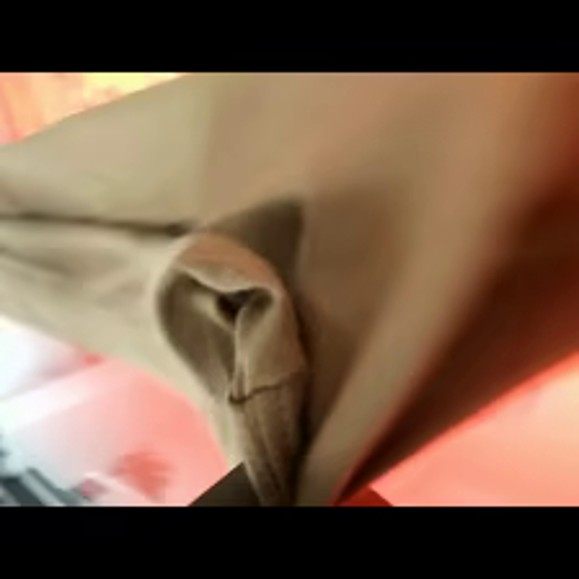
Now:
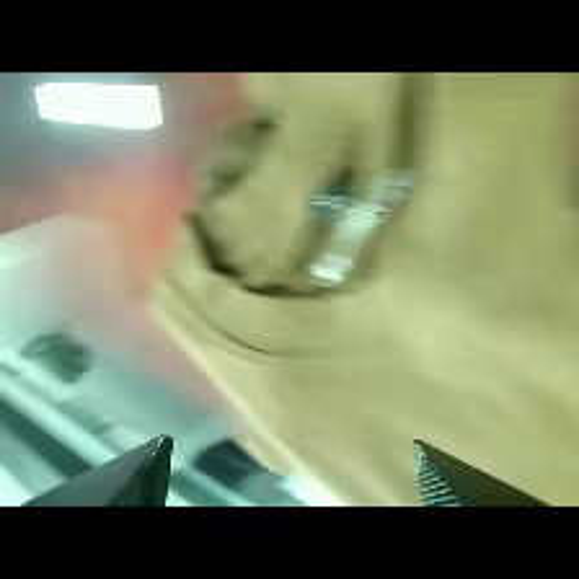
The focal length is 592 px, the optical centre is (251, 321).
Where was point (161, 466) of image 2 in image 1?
on the gripper
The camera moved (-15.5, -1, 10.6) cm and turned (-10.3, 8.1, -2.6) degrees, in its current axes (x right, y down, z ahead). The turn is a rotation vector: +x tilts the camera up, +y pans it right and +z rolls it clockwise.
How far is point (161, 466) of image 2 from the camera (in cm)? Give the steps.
Same point in image 1: it moves with the camera, so can't triangulate
Depth: about 18.4 cm
